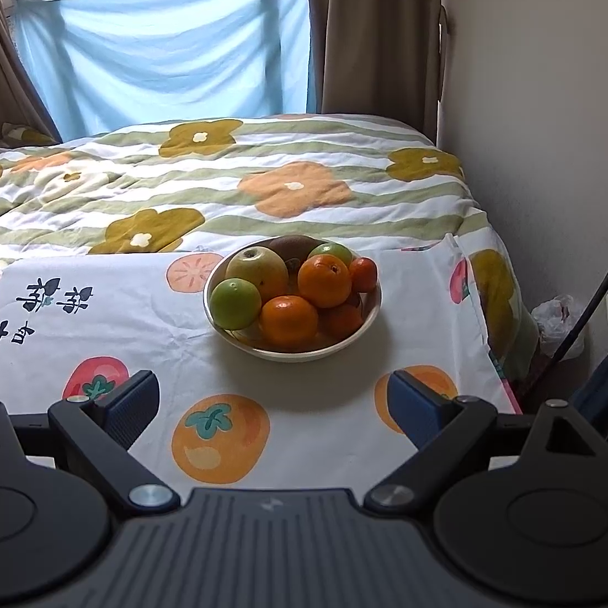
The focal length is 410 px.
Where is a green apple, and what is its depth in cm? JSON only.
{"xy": [235, 302], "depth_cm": 40.6}
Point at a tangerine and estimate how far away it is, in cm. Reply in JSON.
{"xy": [324, 277], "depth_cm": 41.8}
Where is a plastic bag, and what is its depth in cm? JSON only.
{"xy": [557, 316], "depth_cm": 76.9}
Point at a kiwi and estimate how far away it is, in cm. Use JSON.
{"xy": [293, 247], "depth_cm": 50.6}
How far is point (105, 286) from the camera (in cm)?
53.2
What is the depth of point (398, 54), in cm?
136.7
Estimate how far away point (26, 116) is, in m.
1.56
